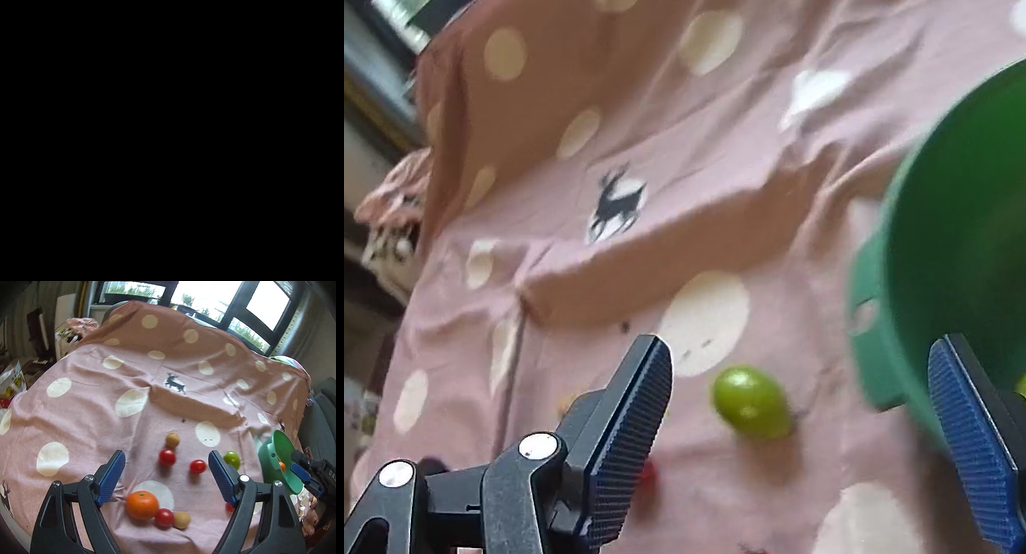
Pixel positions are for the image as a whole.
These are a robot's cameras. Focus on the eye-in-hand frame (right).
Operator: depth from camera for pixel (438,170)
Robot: That's 711mm.
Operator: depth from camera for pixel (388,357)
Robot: That's 1568mm.
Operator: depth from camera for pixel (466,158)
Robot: That's 720mm.
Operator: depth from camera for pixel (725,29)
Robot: That's 474mm.
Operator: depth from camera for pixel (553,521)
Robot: That's 73mm.
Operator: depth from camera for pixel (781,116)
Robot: That's 386mm.
